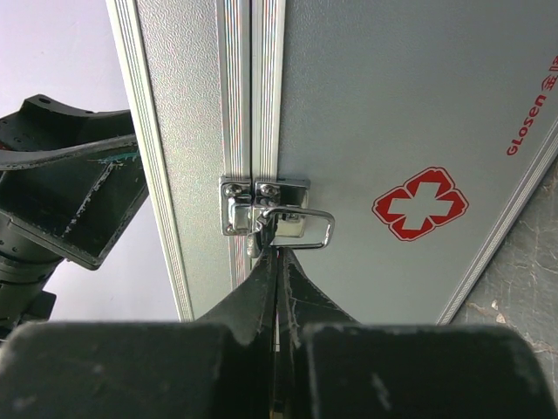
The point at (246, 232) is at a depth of 16cm.
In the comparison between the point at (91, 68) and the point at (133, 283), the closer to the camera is the point at (91, 68).
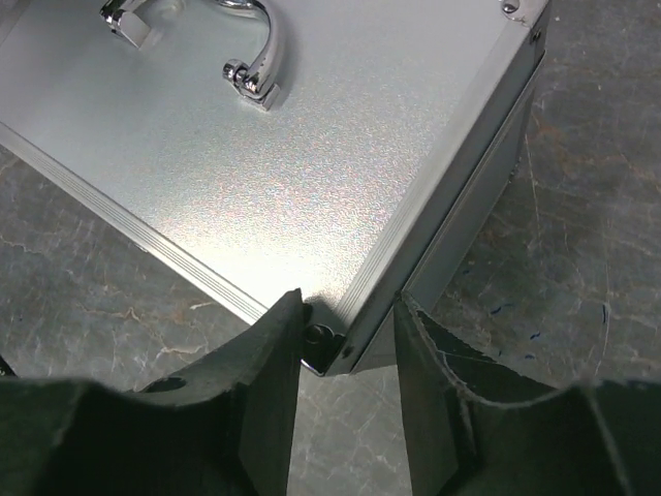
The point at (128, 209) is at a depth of 19cm.
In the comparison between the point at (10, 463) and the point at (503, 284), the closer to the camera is the point at (10, 463).
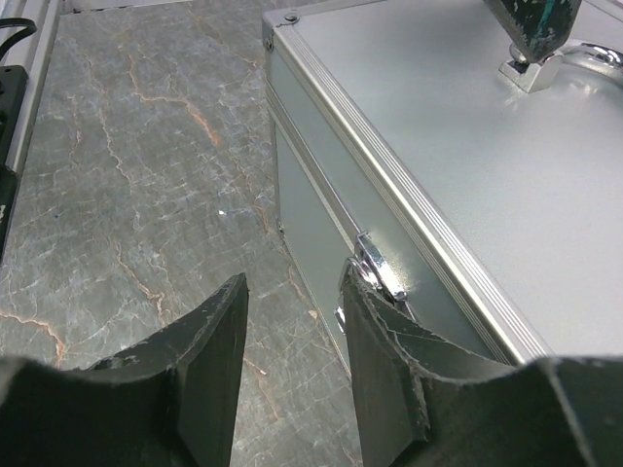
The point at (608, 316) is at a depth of 10cm.
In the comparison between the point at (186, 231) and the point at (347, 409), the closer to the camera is the point at (347, 409).
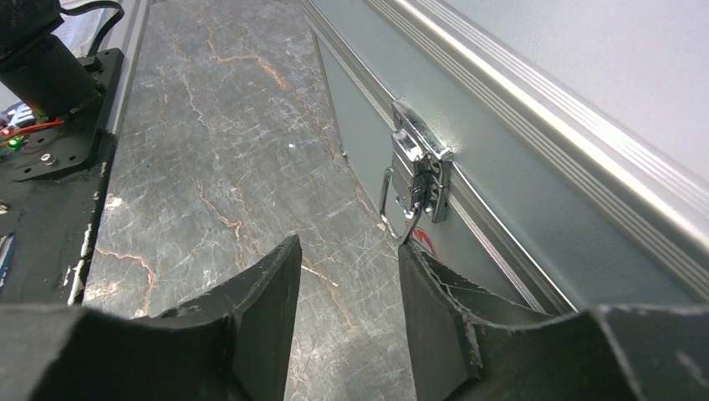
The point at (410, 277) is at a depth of 11cm.
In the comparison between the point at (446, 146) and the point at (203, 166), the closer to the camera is the point at (446, 146).
